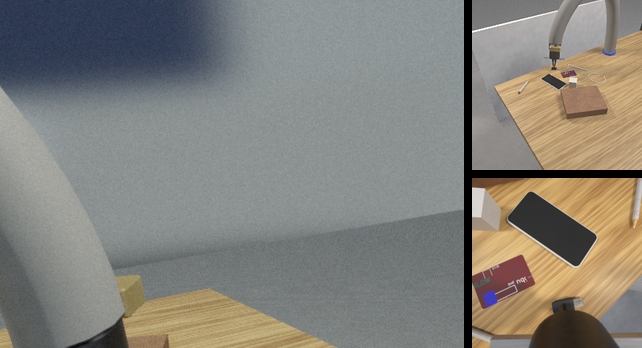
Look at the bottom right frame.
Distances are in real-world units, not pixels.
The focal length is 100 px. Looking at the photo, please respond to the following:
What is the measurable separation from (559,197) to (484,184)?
0.419 feet

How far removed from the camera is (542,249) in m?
0.161

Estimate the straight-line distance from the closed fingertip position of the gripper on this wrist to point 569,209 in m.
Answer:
0.165

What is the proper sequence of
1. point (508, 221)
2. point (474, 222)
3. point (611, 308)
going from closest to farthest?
point (474, 222), point (508, 221), point (611, 308)

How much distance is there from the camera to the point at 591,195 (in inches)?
7.01

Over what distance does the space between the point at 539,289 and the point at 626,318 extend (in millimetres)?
618

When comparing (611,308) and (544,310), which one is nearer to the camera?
(544,310)

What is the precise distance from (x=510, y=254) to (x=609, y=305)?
0.595 ft

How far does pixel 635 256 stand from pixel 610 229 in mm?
62

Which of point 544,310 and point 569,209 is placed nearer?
point 544,310

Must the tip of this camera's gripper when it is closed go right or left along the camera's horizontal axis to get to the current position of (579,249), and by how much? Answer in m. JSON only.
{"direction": "right", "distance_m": 0.026}

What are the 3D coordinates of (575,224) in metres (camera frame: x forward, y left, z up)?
(0.161, -0.030, 0.065)

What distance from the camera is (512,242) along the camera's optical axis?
160 mm

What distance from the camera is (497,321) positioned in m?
0.145

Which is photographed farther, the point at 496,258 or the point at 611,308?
the point at 611,308

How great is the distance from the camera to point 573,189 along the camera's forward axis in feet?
0.582

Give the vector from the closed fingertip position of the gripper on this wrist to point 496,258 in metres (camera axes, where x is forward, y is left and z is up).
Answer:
(0.019, 0.108, 0.072)

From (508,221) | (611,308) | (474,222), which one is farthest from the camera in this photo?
(611,308)

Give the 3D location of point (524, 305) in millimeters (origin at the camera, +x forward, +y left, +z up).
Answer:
(149, 50, -66)

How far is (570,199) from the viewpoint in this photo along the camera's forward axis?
17.5 cm

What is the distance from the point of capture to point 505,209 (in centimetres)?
16.6

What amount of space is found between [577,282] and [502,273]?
0.397 feet

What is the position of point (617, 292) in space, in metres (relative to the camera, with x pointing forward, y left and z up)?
(0.160, -0.100, -0.048)

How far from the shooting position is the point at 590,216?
17.3 cm

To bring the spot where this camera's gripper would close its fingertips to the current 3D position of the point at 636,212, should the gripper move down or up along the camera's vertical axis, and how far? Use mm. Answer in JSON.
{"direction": "up", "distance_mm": 154}

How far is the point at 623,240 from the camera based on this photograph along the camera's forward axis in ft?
0.562
